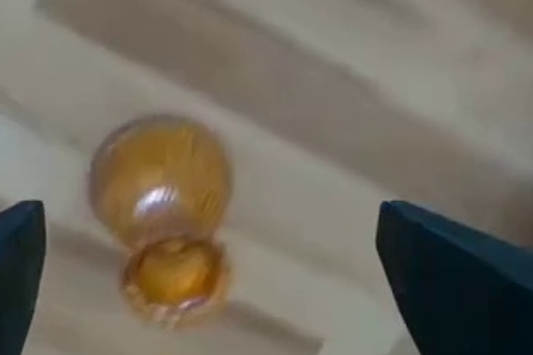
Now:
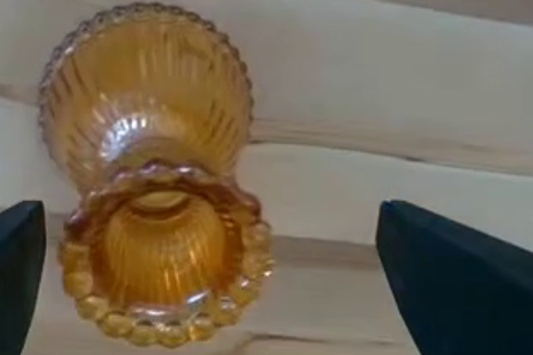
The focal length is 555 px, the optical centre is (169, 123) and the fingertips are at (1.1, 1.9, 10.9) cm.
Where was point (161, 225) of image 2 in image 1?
[172, 260]
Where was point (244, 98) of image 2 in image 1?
[227, 194]
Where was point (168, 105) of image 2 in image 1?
[187, 190]
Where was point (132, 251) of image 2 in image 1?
[158, 269]
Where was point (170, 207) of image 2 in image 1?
[176, 251]
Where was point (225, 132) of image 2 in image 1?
[213, 213]
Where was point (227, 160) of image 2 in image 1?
[208, 233]
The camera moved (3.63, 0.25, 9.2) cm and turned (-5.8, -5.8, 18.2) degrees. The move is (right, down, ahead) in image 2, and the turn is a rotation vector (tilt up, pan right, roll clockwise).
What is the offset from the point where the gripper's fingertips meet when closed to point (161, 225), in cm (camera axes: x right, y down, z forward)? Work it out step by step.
Match in image 1: (172, 260)
Lens distortion: small
Corrected for the turn = (172, 260) rotated by (5.8, 5.8, -18.2) degrees = (260, 187)
Disparity in x = 260 - 161 = 99 px
Pixels from centre = 260 - 169 = 91 px
Depth = (focal length * move right - pixels from centre * move ahead) / disparity = (555 * 3.63 - 91 * 9.2) / 99 = (2014.65 - 837.2) / 99 = 1177.45 / 99 = 11.9 cm
Right of the camera = (x - centre x) * depth / focal length = (161 - 169) * 11.9 / 555 = -0.2 cm
Down from the camera = (y - centre y) * depth / focal length = (225 - 123) * 11.9 / 555 = 2.2 cm
Offset = (right, down, depth) - fingertips = (-0.2, 2.2, 11.9) - (1.1, 1.9, 10.9) = (-1.3, 0.3, 1.0) cm
Between the fingers? maybe
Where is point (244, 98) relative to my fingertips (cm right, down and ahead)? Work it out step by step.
Match in image 1: (227, 194)
Lens distortion: small
Corrected for the turn = (227, 194) rotated by (5.8, 5.8, -18.2) degrees = (294, 108)
Disparity in x = 294 - 244 = 50 px
Pixels from centre = 294 - 169 = 125 px
Depth = (focal length * move right - pixels from centre * move ahead) / disparity = (555 * 3.63 - 125 * 9.2) / 50 = (2014.65 - 1150) / 50 = 864.65 / 50 = 17.3 cm
Right of the camera = (x - centre x) * depth / focal length = (244 - 169) * 17.3 / 555 = 2.3 cm
Down from the camera = (y - centre y) * depth / focal length = (98 - 123) * 17.3 / 555 = -0.8 cm
Offset = (right, down, depth) - fingertips = (2.3, -0.8, 17.3) - (1.1, 1.9, 10.9) = (1.2, -2.7, 6.4) cm
Between the fingers? no
